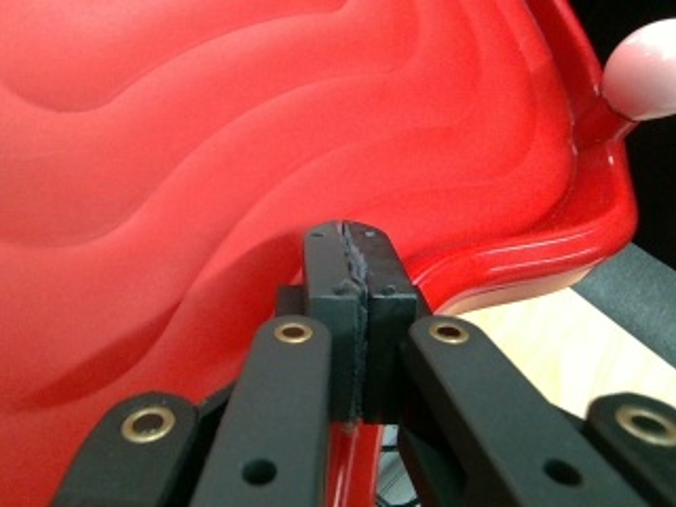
Is the spot at (32, 389) less than 10cm out from the lens?
[A] Yes
[B] No
[A]
how far behind the spot at (7, 332), depth-wise, is the spot at (651, 210)?
[A] 83.7cm
[B] 124.6cm
[B]
the depth at the spot at (153, 189)?
[A] 4.9cm
[B] 16.9cm
[C] 9.1cm
[C]
Distance of the spot at (13, 91) from the lens?
[A] 13.7cm
[B] 7.8cm
[C] 24.1cm
[D] 4.5cm
[B]
What's the distance between the spot at (13, 91) and the spot at (96, 203)?
[A] 2.4cm
[B] 4.2cm
[C] 7.1cm
[D] 1.4cm
[A]
please estimate depth for the spot at (180, 155)
[A] 9.5cm
[B] 2.5cm
[C] 4.9cm
[A]
Estimate depth: the spot at (96, 203).
[A] 8.4cm
[B] 17.3cm
[C] 2.0cm
[D] 4.1cm
[A]
